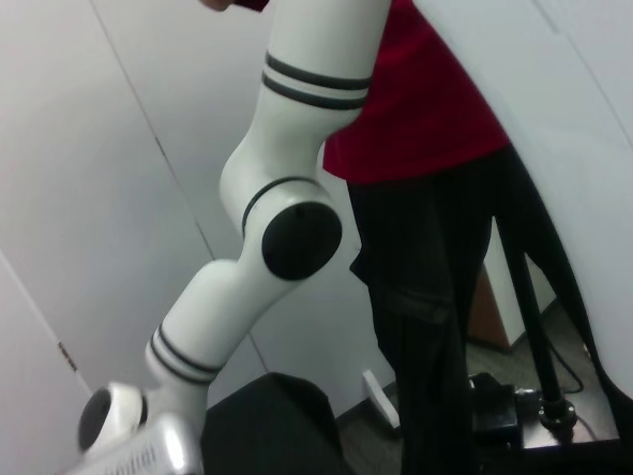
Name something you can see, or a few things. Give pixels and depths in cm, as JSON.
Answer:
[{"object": "red shirt", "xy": [422, 93], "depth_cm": 85.0}]

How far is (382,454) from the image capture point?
168.0 cm

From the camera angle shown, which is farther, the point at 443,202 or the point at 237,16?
the point at 237,16

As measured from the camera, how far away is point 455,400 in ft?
3.614

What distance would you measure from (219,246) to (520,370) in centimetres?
91.5

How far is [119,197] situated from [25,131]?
0.690 feet

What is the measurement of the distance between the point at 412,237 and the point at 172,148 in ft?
1.949

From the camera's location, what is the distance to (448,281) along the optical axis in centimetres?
102.8

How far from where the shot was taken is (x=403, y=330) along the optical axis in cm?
106.3

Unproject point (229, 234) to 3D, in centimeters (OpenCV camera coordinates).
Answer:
(-19.3, -0.7, 144.9)

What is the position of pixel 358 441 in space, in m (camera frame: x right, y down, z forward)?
(0.111, 0.544, 1.753)

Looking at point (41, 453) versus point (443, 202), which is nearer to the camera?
point (41, 453)

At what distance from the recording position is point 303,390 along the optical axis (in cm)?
90.9

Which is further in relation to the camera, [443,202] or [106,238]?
[106,238]

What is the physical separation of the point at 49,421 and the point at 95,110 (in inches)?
26.13

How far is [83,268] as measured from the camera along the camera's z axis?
127.6 cm

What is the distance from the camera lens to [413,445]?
1.157m

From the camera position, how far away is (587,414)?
149.9cm
